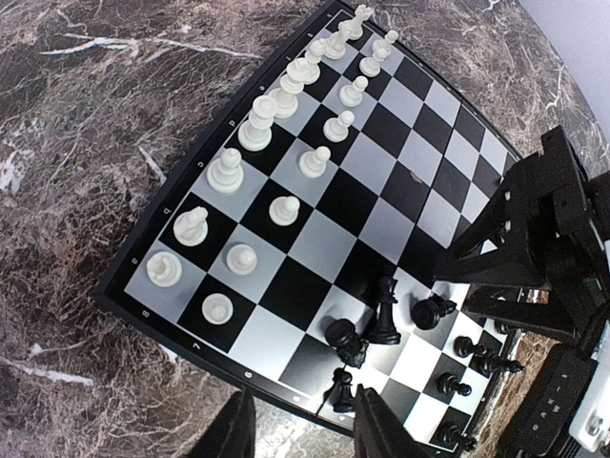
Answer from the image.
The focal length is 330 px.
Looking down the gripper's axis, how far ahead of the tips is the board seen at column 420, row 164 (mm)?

approx. 154 millimetres

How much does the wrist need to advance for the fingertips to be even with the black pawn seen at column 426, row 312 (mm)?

approx. 93 millimetres

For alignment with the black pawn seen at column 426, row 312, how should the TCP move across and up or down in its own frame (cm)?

7.9 centimetres to the right, then 3.9 centimetres down

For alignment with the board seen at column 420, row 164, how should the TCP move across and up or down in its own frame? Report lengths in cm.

8.4 centimetres to the right, then 4.1 centimetres up

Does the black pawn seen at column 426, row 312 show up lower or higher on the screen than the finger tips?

higher

